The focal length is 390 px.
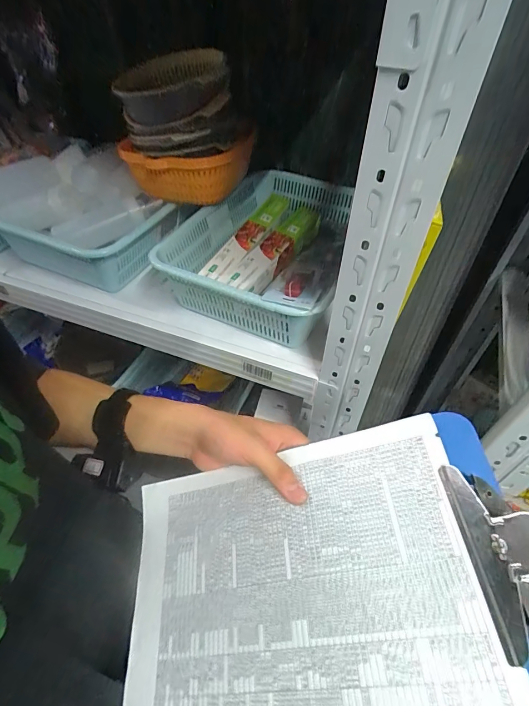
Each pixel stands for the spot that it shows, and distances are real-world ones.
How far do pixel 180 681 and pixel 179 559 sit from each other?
8.6 centimetres

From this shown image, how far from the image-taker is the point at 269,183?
31.09 inches

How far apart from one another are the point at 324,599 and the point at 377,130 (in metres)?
0.381

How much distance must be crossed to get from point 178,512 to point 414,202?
376mm

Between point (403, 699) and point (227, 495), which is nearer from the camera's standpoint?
point (403, 699)

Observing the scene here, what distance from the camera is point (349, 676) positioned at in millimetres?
256

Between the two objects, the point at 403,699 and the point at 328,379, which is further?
the point at 328,379

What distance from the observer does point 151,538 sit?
1.236 ft

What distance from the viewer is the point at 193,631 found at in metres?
0.315

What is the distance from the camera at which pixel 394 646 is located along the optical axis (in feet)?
0.832

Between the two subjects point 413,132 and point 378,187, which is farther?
point 378,187

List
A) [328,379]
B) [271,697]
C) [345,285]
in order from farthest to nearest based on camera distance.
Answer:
[328,379] → [345,285] → [271,697]

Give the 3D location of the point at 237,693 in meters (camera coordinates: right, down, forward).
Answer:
(-0.019, 0.246, 0.279)

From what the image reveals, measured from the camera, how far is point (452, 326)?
1.003 meters

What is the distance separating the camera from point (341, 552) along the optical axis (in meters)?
0.298

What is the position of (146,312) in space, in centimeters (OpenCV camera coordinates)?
(-20.9, -7.1, 68.5)

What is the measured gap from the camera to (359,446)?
33.4 cm

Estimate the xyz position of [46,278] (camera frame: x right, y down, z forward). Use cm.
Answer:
(-40.2, -13.7, 71.4)

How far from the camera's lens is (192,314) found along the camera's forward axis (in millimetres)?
684

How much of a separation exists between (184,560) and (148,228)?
548mm

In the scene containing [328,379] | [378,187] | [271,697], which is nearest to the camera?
[271,697]

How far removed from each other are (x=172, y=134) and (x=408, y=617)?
0.661m

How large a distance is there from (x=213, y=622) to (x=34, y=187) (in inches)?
26.81
